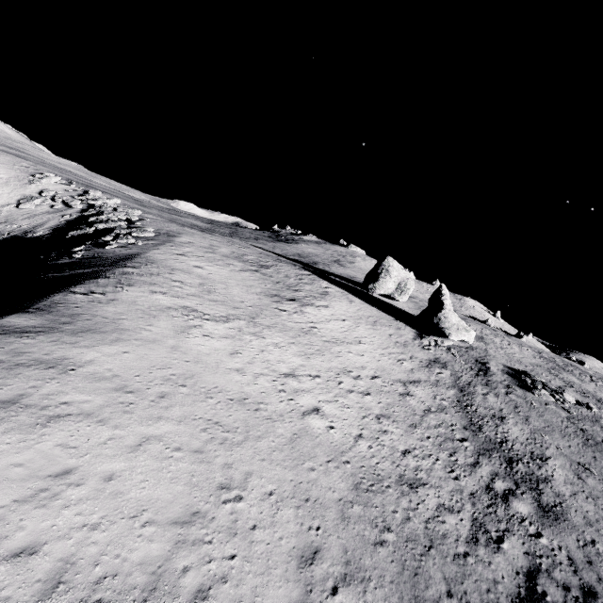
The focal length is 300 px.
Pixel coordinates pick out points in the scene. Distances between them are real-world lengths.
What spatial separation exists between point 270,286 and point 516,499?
25.4 m

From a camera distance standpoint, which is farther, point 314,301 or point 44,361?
point 314,301

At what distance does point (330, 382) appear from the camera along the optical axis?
2081 cm

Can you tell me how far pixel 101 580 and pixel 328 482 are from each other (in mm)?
8638

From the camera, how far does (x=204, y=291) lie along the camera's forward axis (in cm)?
2472

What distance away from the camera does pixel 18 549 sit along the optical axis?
682 centimetres

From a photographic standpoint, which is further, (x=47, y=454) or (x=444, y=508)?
(x=444, y=508)

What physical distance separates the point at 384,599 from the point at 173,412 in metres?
9.89

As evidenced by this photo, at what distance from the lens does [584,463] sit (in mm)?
21438

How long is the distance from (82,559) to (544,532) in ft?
65.0

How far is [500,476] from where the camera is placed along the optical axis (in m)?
18.2

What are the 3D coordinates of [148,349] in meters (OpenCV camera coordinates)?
(-7.85, 2.44, 15.46)

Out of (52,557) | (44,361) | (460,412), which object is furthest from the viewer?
(460,412)

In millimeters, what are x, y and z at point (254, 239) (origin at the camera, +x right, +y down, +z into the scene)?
(-11988, -15863, 77500)

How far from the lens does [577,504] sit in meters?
17.6

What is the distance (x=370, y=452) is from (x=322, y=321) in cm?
1492

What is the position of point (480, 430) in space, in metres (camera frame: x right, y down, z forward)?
(13.09, 9.38, 21.98)

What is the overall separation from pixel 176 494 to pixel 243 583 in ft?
10.6

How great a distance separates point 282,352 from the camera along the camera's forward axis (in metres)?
21.7

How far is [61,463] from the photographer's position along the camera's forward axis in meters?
8.89

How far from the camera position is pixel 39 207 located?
4119cm

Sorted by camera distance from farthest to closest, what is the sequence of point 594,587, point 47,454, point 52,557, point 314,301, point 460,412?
point 314,301 → point 460,412 → point 594,587 → point 47,454 → point 52,557

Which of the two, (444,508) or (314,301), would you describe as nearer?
(444,508)
